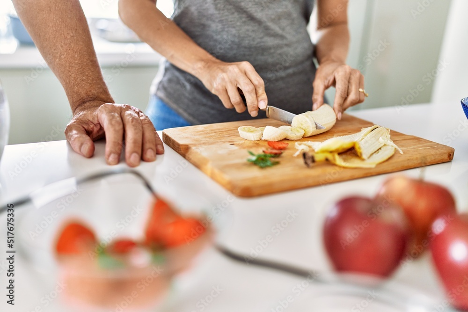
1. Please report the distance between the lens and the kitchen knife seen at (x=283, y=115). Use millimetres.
978 millimeters
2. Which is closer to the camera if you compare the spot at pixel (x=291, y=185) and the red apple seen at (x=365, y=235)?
The red apple seen at (x=365, y=235)
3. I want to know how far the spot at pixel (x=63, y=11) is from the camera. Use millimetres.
914 millimeters
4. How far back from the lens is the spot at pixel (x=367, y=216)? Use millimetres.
506 millimeters
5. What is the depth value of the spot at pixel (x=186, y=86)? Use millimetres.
1152 millimeters
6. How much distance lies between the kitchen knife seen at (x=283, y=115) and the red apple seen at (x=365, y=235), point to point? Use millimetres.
493 millimeters
